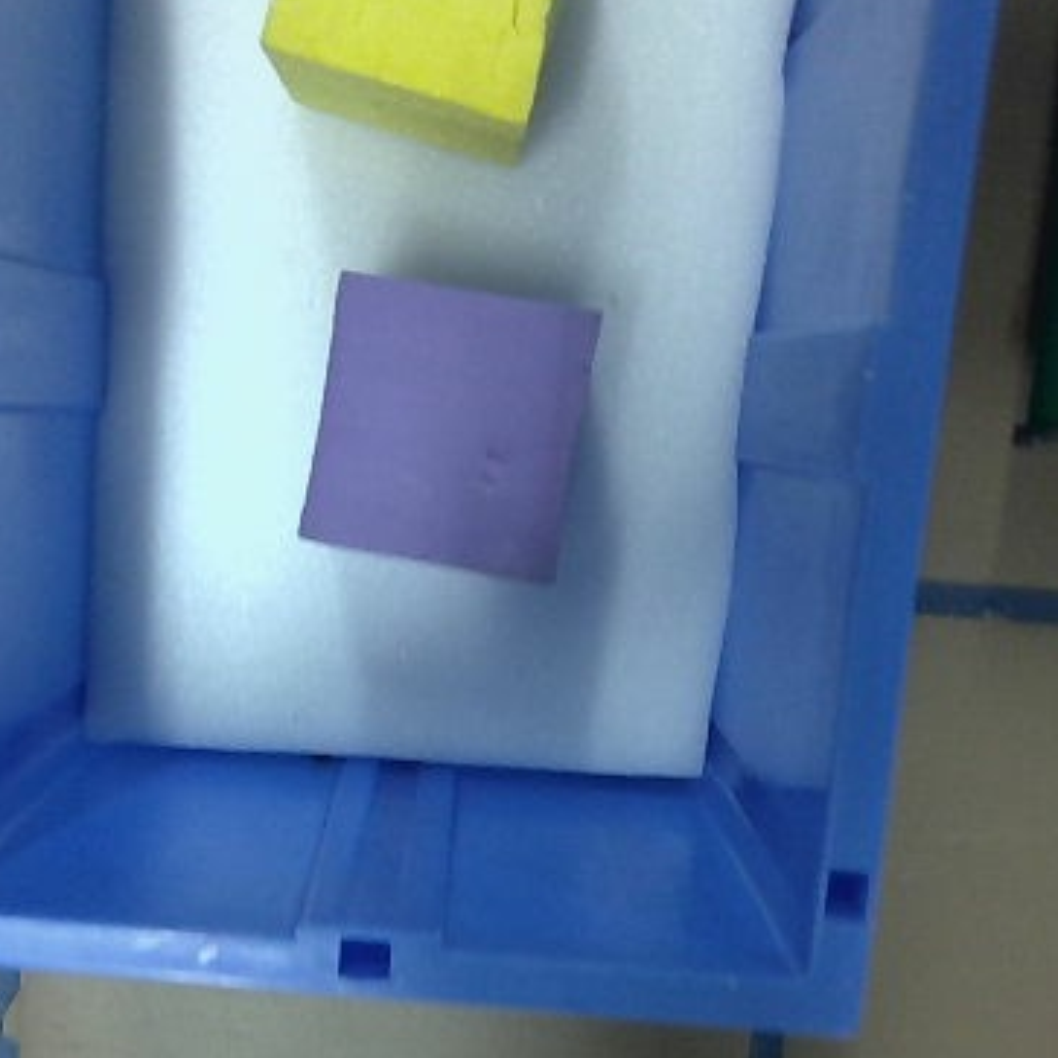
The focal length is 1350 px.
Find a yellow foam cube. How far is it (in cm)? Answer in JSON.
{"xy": [406, 48], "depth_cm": 27.8}
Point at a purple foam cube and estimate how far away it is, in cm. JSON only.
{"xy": [456, 426], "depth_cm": 29.2}
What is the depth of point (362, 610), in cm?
35.6
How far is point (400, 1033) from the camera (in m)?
0.42
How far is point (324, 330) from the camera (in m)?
0.34
